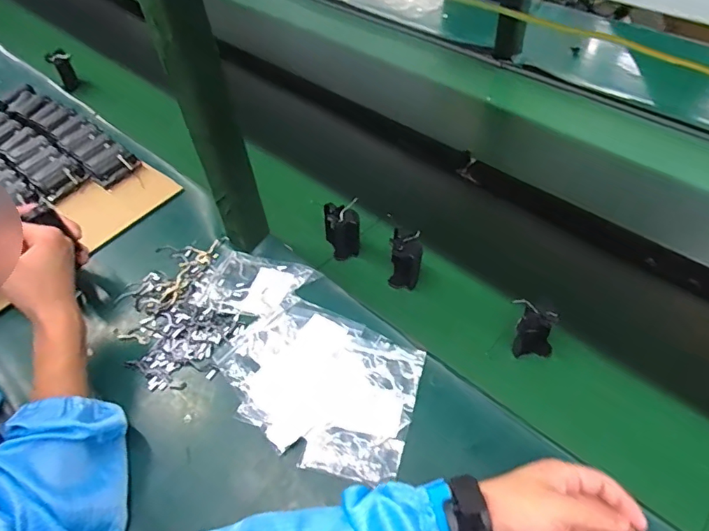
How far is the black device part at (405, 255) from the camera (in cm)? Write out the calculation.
Endpoints: (415, 231), (408, 290)
Real size ≈ 7.8 cm
Size in pixels = √((415 - 408)² + (290 - 231)²) = 59 px
Focal length ≈ 490 px
Distance = focal length × real size / size in pixels = 490 × 7.8 / 59 = 64.8 cm
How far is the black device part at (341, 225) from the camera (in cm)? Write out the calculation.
Endpoints: (332, 203), (341, 261)
Real size ≈ 8.2 cm
Size in pixels = √((341 - 332)² + (261 - 203)²) = 59 px
Distance = focal length × real size / size in pixels = 490 × 8.2 / 59 = 68.1 cm
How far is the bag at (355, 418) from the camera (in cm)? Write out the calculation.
Endpoints: (383, 335), (344, 479)
Real size ≈ 16.2 cm
Size in pixels = √((383 - 344)² + (479 - 335)²) = 149 px
Distance = focal length × real size / size in pixels = 490 × 16.2 / 149 = 53.3 cm
